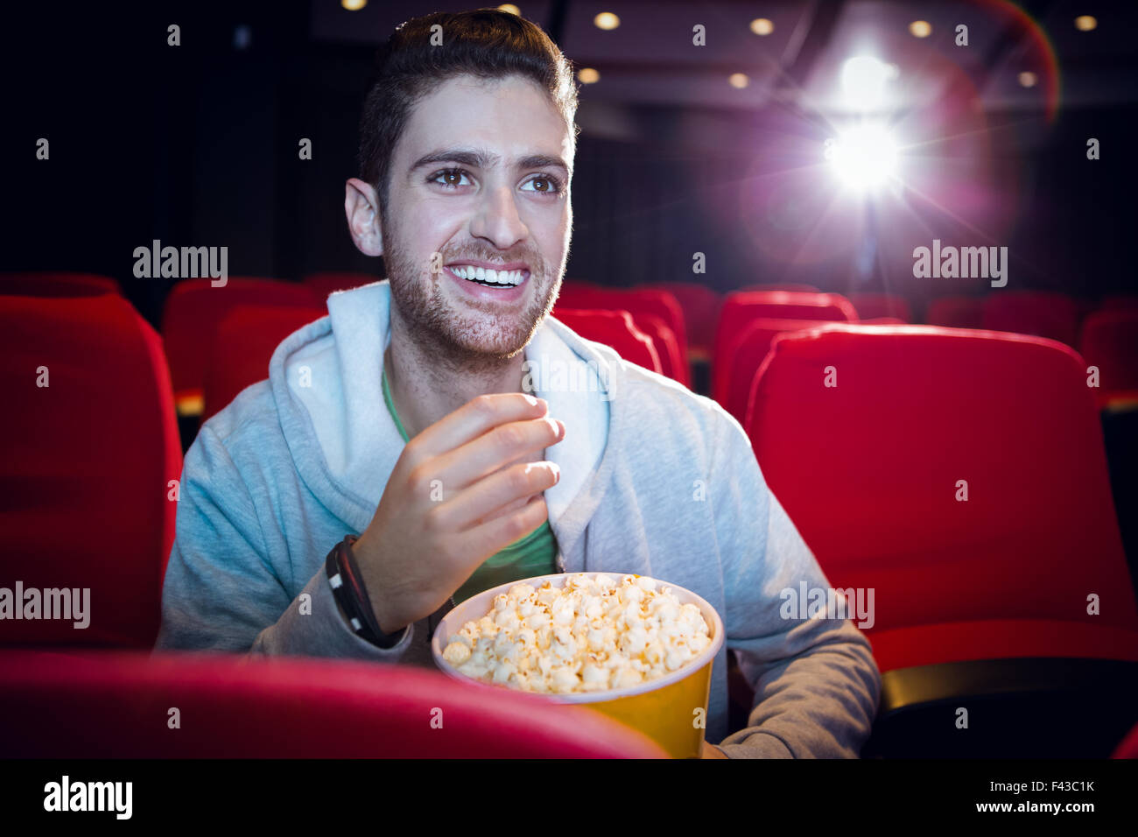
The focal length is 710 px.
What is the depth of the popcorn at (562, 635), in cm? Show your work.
Opposite edges: (442, 650), (713, 628)
True span: about 20.4 cm
Span in pixels = sqrt((713 - 442)^2 + (650 - 628)^2) = 272 px
Distance from the camera = focal length * true span / span in pixels = 710 * 20.4 / 272 = 53.2 cm
